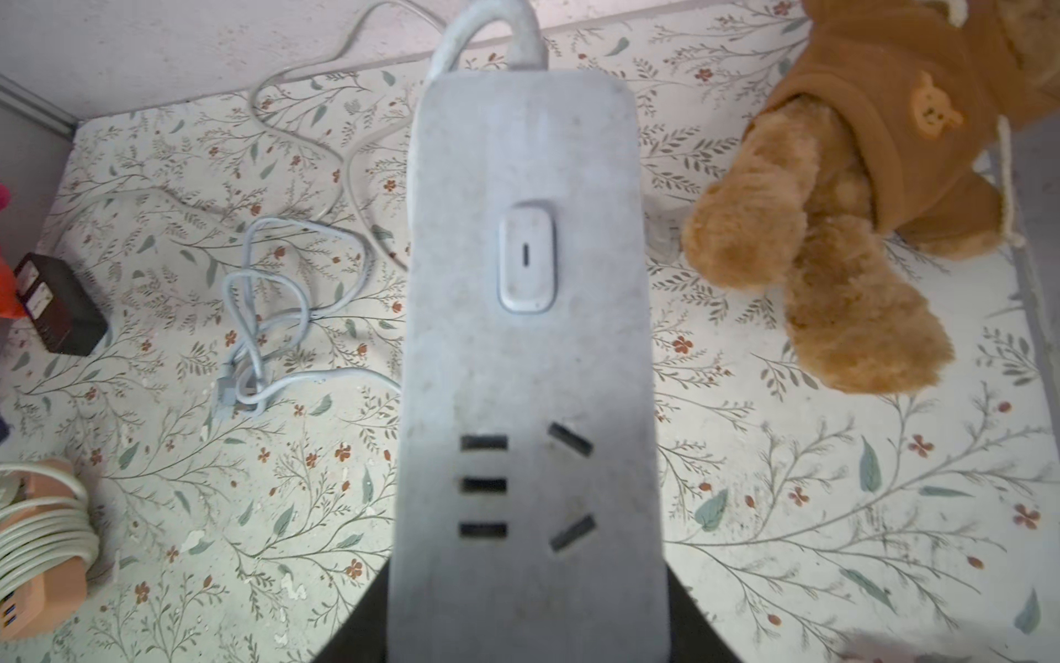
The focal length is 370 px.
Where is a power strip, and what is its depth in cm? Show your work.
Position in the image: (528, 346)
Edges: (407, 331), (650, 331)
Size in pixels = 650 - 407 = 243 px
Real size ≈ 4.4 cm
Depth = focal length * real size / size in pixels = 370 * 4.4 / 243 = 6.7 cm
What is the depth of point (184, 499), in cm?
39.1
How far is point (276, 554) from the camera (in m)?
0.35
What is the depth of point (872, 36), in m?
0.26
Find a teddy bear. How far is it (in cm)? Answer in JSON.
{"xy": [832, 241], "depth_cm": 22.6}
